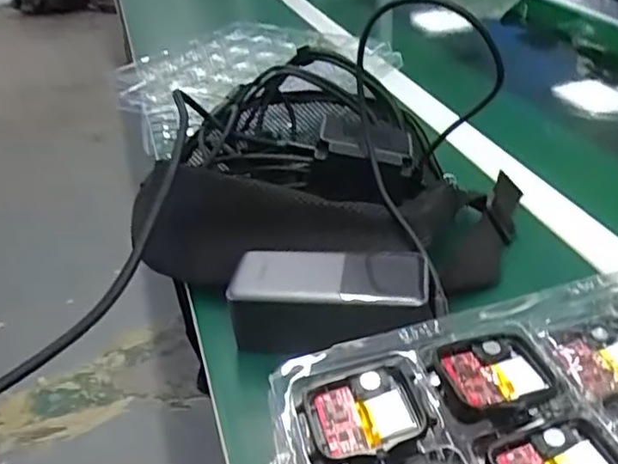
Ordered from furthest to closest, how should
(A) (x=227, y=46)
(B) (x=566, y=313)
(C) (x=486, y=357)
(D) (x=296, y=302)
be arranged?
(A) (x=227, y=46)
(D) (x=296, y=302)
(B) (x=566, y=313)
(C) (x=486, y=357)

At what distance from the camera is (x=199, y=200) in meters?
0.47

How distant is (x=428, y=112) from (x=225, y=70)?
0.28 metres

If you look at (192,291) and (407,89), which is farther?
(407,89)

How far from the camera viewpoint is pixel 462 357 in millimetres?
254

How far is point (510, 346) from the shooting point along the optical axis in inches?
10.22

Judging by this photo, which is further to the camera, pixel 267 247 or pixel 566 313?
pixel 267 247

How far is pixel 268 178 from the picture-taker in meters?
0.50

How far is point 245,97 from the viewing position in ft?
1.86

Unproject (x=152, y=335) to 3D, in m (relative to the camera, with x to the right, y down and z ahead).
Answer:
(-0.366, 0.243, 1.450)

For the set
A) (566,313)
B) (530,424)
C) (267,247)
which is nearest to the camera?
(530,424)

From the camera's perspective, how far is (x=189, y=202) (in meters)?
0.47

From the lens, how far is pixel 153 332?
1443mm

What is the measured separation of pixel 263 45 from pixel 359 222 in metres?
0.50

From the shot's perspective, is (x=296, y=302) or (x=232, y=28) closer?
(x=296, y=302)

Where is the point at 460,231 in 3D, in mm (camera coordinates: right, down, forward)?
(120, 0, 483)

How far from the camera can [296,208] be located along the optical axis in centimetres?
46.6

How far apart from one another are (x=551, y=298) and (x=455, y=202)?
0.738 feet

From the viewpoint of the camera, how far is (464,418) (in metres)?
0.23

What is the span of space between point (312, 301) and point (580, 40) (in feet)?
3.29

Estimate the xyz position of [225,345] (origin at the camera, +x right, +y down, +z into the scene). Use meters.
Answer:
(-0.061, 0.084, 0.452)

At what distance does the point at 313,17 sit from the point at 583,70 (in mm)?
527

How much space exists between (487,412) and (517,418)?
0.036 ft
